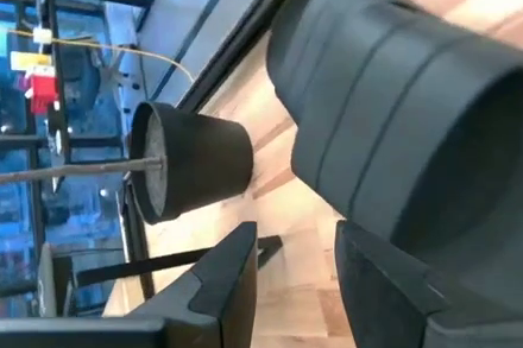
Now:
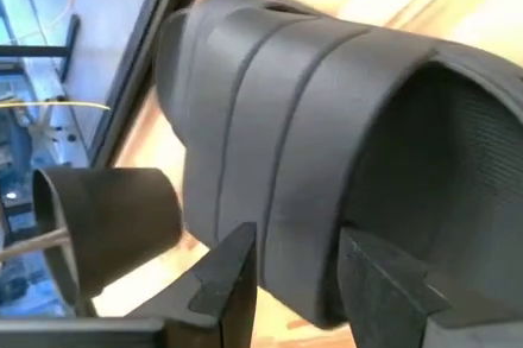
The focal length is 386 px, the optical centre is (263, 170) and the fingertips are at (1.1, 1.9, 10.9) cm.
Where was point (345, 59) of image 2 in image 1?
[455, 58]
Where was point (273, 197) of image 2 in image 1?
[370, 162]
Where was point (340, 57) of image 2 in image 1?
[452, 56]
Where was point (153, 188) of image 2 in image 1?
[233, 139]
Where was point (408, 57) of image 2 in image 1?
[505, 63]
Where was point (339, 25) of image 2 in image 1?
[452, 29]
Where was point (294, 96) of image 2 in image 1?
[407, 82]
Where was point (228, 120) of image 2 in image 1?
[349, 94]
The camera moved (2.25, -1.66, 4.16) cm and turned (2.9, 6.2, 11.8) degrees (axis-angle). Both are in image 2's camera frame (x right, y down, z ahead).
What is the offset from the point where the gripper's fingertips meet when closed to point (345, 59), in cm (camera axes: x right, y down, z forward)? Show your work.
Same point in image 1: (455, 58)
Lens distortion: small
Corrected for the turn = (455, 58) rotated by (-2.9, -6.2, -11.8) degrees = (380, 53)
Shift in x = 380 - 345 = 35 px
Pixels from centre = 380 - 263 = 117 px
Depth = (focal length * move right - pixels from centre * move ahead) / shift = (386 * 2.25 - 117 * 4.16) / 35 = (868.5 - 486.72) / 35 = 381.78 / 35 = 10.9 cm
Right of the camera = (x - centre x) * depth / focal length = (345 - 263) * 10.9 / 386 = 2.3 cm
Down from the camera = (y - centre y) * depth / focal length = (59 - 170) * 10.9 / 386 = -3.1 cm
From the fingertips = (right, down, depth) - fingertips = (2.3, -3.1, 10.9) - (1.1, 1.9, 10.9) = (1.2, -5.0, 0.0) cm
Would closing now pinch that exact spot? no
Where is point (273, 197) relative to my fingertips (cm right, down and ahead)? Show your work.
Same point in image 1: (370, 162)
Lens distortion: small
Corrected for the turn = (370, 162) rotated by (-2.9, -6.2, -11.8) degrees = (325, 164)
Shift in x = 325 - 273 = 52 px
Pixels from centre = 325 - 263 = 62 px
Depth = (focal length * move right - pixels from centre * move ahead) / shift = (386 * 2.25 - 62 * 4.16) / 52 = (868.5 - 257.92) / 52 = 610.58 / 52 = 11.7 cm
Right of the camera = (x - centre x) * depth / focal length = (273 - 263) * 11.7 / 386 = 0.3 cm
Down from the camera = (y - centre y) * depth / focal length = (197 - 170) * 11.7 / 386 = 0.8 cm
From the fingertips = (right, down, depth) - fingertips = (0.3, 0.8, 11.7) - (1.1, 1.9, 10.9) = (-0.8, -1.1, 0.8) cm
Would closing now pinch that exact spot? maybe
